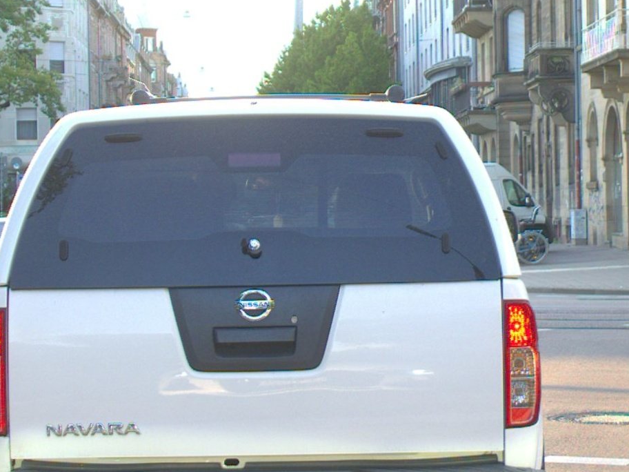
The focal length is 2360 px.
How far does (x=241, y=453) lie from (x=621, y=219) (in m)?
55.0

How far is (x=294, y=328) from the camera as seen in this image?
6.87 m

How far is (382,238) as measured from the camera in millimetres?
8395

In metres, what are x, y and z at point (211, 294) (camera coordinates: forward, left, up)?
(6.98, 0.30, -0.17)

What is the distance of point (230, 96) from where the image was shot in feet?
28.0

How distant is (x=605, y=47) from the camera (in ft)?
187

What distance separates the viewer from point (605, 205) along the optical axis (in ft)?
209

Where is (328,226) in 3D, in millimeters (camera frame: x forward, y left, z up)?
(8442, -51, 32)

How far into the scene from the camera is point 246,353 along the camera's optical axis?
689cm

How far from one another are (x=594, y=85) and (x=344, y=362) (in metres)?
59.2

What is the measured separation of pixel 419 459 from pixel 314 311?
1.72 feet

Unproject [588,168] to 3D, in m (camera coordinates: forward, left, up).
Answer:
(68.14, -7.91, 1.93)

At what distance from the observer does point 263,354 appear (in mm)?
6907

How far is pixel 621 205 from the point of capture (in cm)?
6153

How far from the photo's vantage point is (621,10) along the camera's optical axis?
6082 cm
